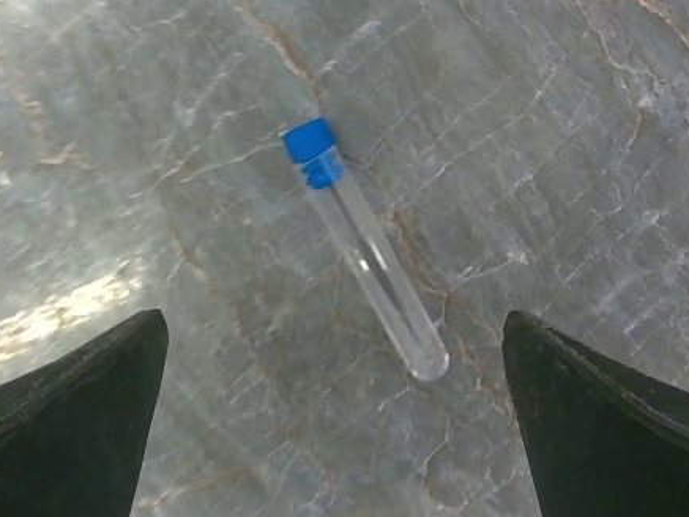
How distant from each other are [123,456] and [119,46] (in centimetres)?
10.4

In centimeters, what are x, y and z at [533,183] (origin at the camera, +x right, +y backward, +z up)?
(5.6, -18.2, 2.2)

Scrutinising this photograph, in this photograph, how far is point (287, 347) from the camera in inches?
7.34

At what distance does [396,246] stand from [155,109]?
78 mm

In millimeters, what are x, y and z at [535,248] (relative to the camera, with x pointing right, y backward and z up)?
(58, -187, 3)

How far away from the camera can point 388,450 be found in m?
0.20

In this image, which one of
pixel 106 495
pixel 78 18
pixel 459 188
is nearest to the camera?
pixel 106 495

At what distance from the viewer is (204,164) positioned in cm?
17.1

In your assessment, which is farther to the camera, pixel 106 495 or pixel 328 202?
pixel 328 202

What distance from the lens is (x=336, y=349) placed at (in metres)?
0.19

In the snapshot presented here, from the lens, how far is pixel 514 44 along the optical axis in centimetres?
17.2

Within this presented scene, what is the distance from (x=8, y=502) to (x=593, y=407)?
0.09m

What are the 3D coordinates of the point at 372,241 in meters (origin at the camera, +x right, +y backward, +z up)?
(0.008, -0.180, 0.005)

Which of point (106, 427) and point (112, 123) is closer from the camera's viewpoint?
point (106, 427)

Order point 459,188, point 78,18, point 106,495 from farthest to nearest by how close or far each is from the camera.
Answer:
point 459,188, point 78,18, point 106,495

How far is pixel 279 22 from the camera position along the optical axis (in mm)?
164

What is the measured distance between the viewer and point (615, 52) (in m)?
0.18

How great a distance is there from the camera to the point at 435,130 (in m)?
0.17

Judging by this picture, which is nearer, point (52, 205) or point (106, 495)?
point (106, 495)

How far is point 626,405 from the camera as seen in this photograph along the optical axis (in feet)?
0.29

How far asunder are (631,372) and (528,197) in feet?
0.29

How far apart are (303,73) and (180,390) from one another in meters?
0.10

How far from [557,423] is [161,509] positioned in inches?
5.31
